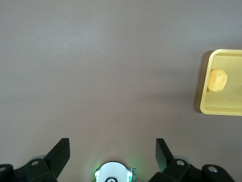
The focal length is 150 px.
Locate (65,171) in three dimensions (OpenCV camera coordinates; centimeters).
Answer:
(-29.9, 41.2, 76.3)

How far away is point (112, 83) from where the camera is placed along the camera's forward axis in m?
0.62

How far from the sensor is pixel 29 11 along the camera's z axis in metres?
0.57

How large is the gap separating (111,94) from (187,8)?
1.443 ft

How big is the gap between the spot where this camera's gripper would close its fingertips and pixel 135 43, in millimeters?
488

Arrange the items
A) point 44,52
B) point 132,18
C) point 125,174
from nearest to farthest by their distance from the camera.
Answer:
point 132,18 < point 44,52 < point 125,174

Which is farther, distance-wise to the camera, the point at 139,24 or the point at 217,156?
the point at 217,156

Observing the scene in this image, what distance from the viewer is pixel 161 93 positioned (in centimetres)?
62.3

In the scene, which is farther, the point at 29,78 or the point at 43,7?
the point at 29,78

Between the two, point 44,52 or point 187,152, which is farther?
point 187,152

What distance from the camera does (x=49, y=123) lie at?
693 mm

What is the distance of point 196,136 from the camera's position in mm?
665

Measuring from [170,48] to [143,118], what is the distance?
0.32 meters

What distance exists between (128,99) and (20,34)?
515 mm

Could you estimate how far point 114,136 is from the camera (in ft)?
2.27

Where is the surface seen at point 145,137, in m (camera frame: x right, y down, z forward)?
(0.108, 0.208, 0.682)

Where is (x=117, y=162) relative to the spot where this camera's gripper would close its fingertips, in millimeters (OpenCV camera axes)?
(-15, 285, 558)

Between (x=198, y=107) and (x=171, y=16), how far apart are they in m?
0.39

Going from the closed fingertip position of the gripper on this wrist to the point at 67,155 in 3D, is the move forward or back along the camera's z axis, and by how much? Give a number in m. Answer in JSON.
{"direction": "back", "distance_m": 0.018}

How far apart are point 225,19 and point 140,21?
311mm

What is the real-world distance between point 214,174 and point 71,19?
24.99 inches

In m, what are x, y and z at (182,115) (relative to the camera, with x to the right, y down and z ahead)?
(0.267, 0.099, 0.643)

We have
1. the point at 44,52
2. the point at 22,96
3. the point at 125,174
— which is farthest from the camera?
the point at 125,174

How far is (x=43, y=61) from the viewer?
24.26 inches

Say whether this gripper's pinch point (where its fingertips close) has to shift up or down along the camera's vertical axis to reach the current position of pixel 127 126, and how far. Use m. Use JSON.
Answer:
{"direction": "down", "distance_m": 0.094}

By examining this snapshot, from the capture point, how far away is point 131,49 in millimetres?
583

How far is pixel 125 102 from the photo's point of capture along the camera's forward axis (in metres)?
0.64
